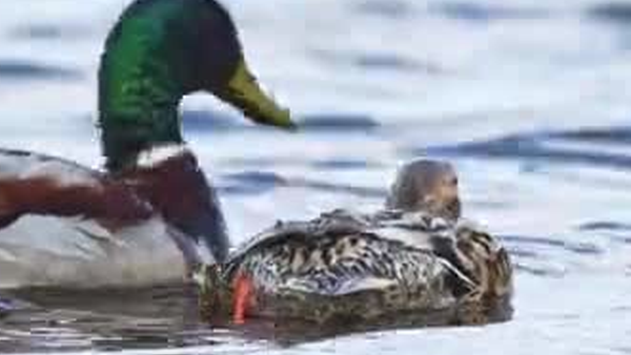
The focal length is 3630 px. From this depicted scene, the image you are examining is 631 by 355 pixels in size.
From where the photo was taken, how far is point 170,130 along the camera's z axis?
13124 mm

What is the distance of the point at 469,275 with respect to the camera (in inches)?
470

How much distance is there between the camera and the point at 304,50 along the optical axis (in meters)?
18.2

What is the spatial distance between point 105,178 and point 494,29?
21.0ft

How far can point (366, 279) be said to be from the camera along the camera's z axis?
1169cm

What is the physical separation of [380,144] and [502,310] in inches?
155

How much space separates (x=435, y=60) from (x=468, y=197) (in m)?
3.47

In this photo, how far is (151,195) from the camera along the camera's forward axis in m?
12.9

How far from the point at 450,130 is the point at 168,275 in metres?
3.71

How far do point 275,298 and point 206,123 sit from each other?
459 cm

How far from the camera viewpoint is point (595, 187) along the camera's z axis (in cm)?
1475

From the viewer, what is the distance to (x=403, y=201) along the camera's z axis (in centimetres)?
1270

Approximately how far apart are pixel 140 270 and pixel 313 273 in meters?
1.03

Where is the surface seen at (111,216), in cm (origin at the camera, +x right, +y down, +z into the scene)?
(-70, 14, 1252)

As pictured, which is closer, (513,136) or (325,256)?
(325,256)

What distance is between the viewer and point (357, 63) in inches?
705

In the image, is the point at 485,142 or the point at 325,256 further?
the point at 485,142

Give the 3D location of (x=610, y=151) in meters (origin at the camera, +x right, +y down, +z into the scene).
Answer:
(1.27, -0.11, 15.62)

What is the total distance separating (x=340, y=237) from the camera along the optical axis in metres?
11.8

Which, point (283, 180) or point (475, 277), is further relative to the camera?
point (283, 180)

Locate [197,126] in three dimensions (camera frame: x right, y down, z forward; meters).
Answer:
(-0.53, -0.23, 16.18)
